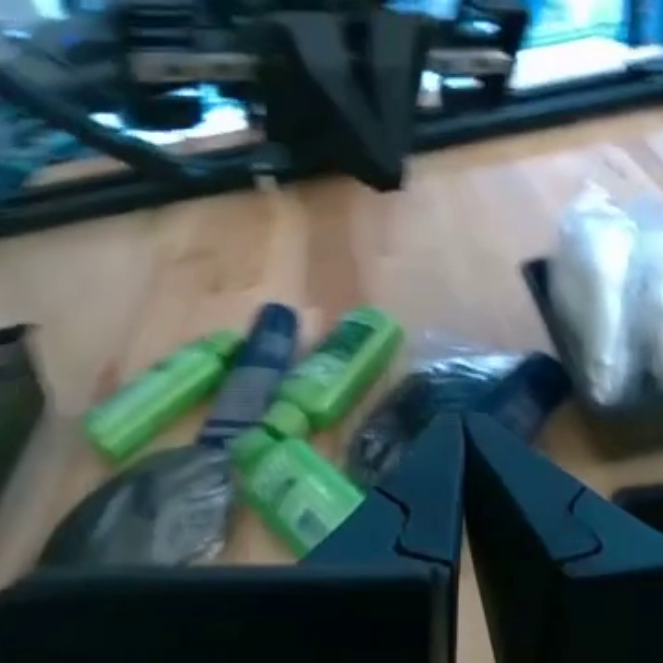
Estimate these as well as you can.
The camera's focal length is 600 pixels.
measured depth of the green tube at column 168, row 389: 33.9 cm
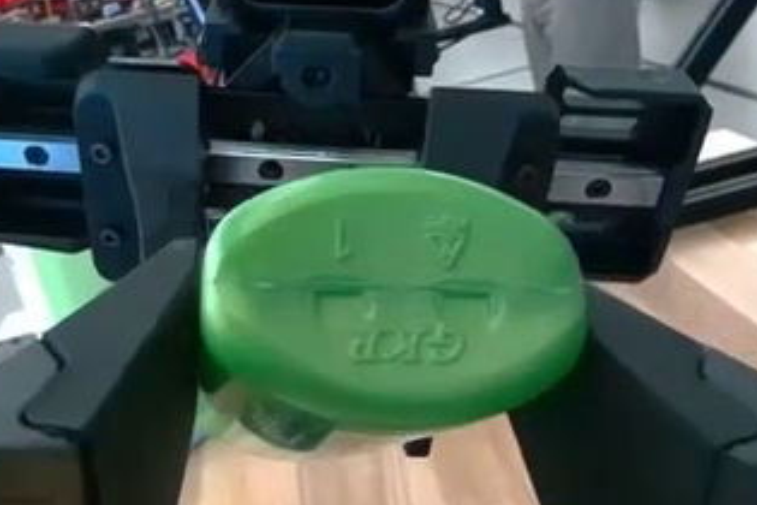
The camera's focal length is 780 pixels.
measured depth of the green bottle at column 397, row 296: 7.8 cm
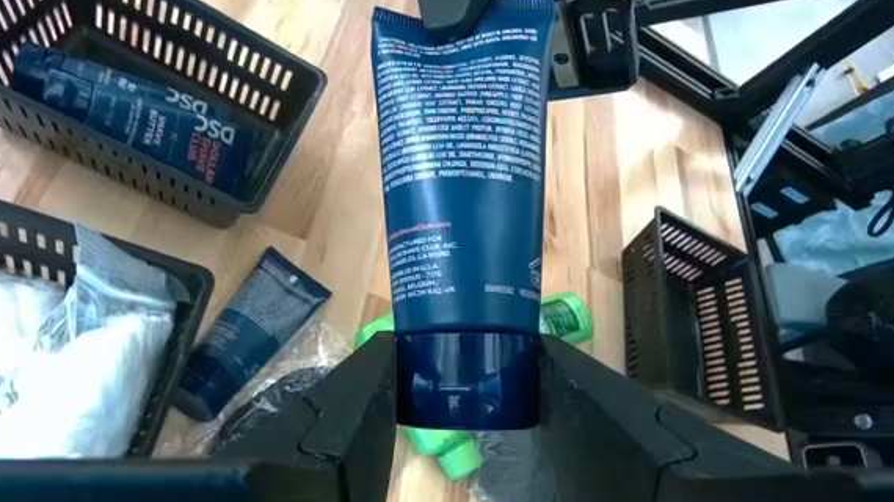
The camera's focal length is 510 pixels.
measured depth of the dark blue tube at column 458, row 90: 10.6 cm
